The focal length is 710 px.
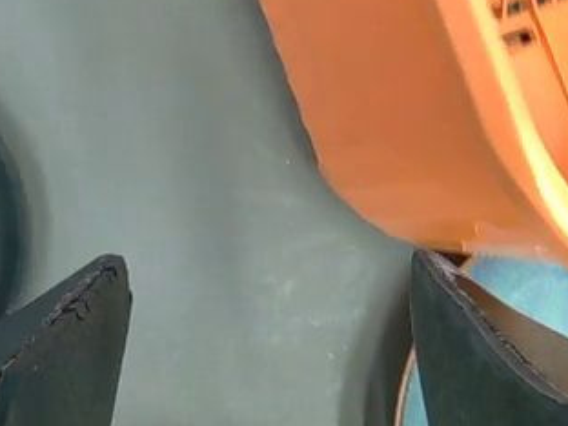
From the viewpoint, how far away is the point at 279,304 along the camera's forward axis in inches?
12.29

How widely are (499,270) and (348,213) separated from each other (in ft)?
0.240

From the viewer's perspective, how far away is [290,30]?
27.1 cm

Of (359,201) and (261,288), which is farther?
(261,288)

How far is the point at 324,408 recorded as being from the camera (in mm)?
318

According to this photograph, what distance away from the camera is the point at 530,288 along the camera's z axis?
34.0cm

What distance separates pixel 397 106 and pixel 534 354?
13.2 cm

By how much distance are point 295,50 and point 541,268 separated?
6.30 inches

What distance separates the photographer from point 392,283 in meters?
0.331

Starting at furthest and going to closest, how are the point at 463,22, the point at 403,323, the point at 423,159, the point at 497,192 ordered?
the point at 403,323
the point at 423,159
the point at 497,192
the point at 463,22

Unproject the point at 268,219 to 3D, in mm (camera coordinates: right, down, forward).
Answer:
(-7, 3, 312)

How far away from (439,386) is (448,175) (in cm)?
9.3

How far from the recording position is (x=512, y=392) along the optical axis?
0.289ft

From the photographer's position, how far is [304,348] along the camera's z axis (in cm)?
31.5

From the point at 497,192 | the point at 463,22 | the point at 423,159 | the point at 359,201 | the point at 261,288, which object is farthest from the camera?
the point at 261,288

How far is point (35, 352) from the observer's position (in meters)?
0.093

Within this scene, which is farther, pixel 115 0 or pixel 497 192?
pixel 115 0

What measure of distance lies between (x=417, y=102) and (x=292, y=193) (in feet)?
0.392

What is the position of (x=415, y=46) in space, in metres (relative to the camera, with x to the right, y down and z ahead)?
(0.036, -0.045, 0.192)

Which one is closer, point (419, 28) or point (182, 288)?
point (419, 28)

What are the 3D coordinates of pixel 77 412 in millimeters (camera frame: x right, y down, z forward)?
(-33, 31, 113)

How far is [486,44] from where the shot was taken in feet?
0.526

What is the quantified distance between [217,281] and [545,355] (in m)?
0.220
